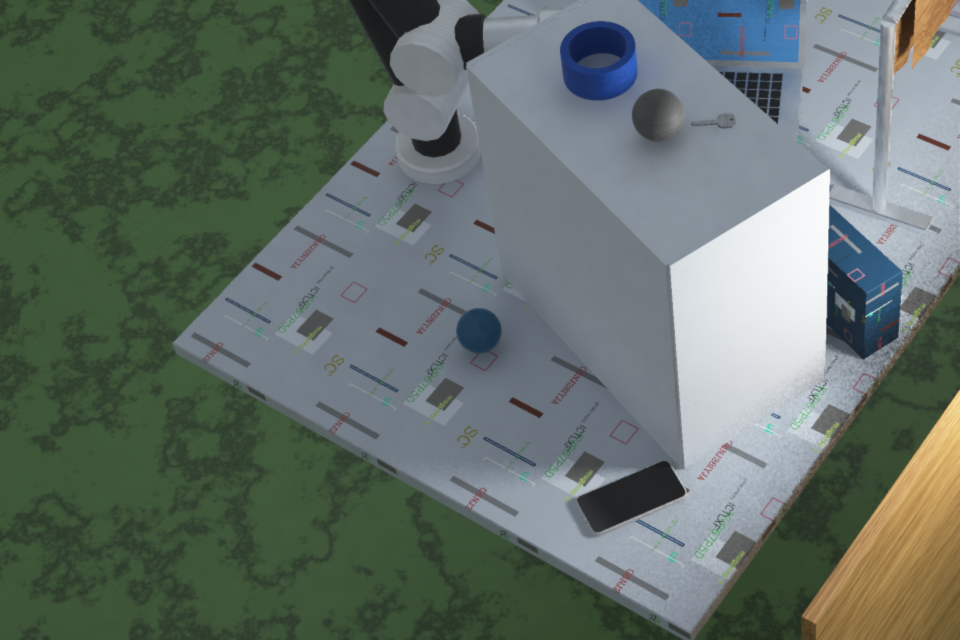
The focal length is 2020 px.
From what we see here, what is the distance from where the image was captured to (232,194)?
419.3 cm

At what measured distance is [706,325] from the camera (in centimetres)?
258.7

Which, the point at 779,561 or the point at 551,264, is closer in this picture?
the point at 551,264

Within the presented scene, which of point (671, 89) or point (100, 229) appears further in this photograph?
point (100, 229)

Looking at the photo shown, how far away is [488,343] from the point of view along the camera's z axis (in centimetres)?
292.4

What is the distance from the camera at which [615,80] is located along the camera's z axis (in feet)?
8.583

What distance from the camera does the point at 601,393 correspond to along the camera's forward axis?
2893 mm

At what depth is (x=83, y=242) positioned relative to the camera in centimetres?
416.0

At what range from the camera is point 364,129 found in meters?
4.264

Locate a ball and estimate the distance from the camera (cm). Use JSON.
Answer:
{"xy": [478, 330], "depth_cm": 291.4}

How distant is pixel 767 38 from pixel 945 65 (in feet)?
0.936

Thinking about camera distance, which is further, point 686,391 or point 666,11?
point 666,11

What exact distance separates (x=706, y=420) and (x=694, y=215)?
364mm

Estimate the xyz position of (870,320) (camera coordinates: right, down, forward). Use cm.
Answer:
(54.3, 0.1, 281.1)

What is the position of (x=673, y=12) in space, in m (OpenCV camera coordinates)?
(0.309, -0.491, 3.227)

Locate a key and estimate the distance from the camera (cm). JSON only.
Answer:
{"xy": [720, 121], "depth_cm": 258.6}

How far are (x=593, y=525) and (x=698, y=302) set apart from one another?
385 mm

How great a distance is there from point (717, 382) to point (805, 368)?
6.97 inches

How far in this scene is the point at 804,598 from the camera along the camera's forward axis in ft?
11.309
